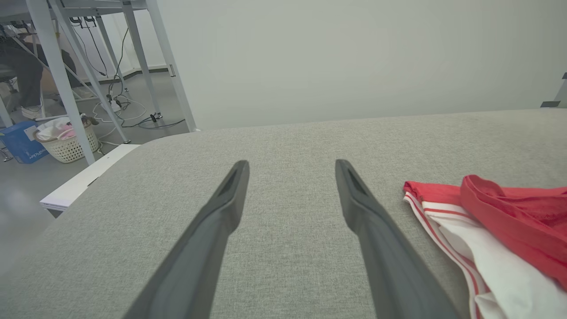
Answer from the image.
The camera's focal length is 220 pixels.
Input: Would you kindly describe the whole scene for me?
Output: Two dark gripper fingers reach over a grey, textured surface, with red and white fabric lying on the right. A plain pale panel stands behind the surface. On the left, there are metal legs, cables, a basket holding some cloth and a blue box on the floor.
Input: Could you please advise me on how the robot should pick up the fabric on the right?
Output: It should pinch a raised fold of the fabric gently and lift slowly so that it doesn't snag or drag.
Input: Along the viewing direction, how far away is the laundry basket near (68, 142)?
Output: 1051 millimetres.
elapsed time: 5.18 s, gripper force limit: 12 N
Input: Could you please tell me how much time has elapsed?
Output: The elapsed time is 5.18 s.
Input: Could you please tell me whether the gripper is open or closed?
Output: The gripper is open, with a clear gap between its two fingers.
